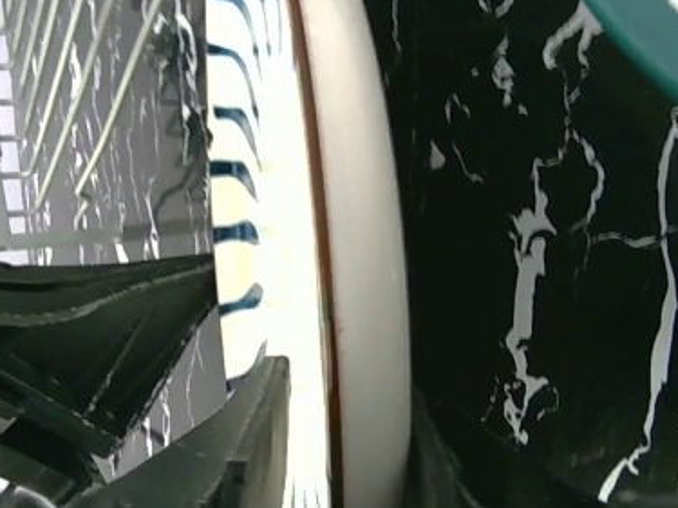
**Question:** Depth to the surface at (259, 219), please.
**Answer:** About 22.8 cm

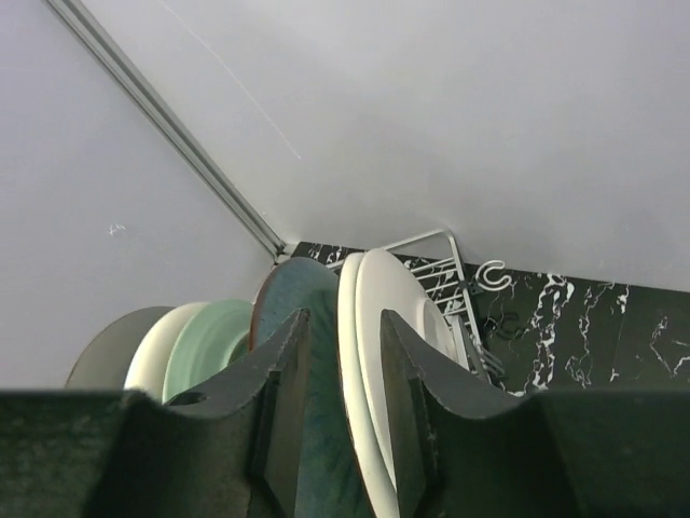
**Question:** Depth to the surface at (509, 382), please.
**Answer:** About 54.3 cm

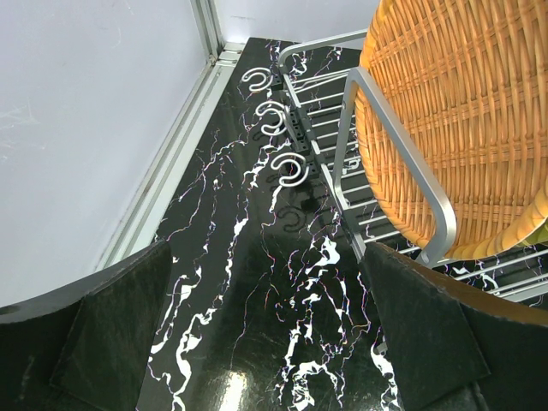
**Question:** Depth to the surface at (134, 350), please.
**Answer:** About 10.7 cm

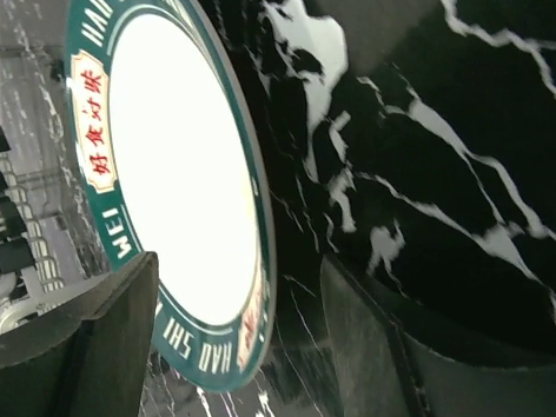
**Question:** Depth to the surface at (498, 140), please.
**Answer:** About 10.0 cm

